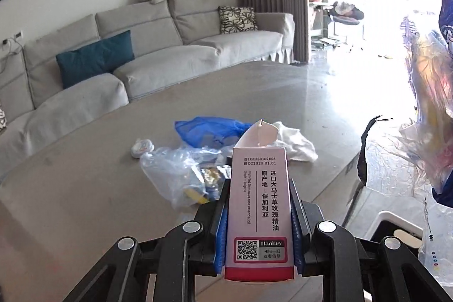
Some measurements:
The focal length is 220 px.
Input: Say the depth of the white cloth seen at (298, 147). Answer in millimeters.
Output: 404mm.
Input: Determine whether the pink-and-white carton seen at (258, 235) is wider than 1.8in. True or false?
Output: false
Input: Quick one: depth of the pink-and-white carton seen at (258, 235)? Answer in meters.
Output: The depth is 0.082m.
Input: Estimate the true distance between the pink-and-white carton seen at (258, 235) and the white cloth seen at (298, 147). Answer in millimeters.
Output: Around 332mm.
